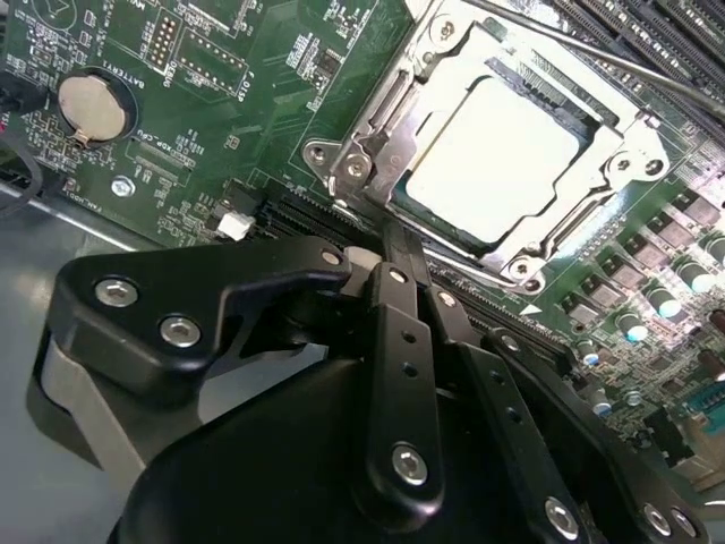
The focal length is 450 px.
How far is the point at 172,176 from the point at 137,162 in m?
0.012

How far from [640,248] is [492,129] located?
7.2 cm

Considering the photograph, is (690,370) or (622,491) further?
(690,370)

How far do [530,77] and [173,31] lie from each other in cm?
10.6

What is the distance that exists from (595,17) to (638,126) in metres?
0.036

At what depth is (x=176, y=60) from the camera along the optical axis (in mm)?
135

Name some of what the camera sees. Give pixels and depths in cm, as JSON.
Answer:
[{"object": "cpu", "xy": [499, 158], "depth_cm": 13.9}, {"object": "coin battery", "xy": [93, 102], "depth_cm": 13.7}, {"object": "green motherboard", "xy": [227, 126], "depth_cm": 14.5}]

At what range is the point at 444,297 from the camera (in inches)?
5.07

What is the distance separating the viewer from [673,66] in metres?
0.128

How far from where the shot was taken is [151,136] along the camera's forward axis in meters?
0.148

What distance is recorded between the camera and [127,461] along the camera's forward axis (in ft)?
0.206

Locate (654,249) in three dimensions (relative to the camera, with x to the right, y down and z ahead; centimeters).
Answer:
(10.3, -0.7, 15.5)

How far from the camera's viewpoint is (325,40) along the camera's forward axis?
130 mm

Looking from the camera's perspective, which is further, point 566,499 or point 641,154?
point 641,154

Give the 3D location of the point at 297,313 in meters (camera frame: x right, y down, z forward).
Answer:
(-0.015, 0.010, 0.107)

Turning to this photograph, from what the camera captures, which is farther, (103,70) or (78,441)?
(103,70)

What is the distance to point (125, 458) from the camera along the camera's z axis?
63 millimetres

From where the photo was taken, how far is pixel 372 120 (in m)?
0.136
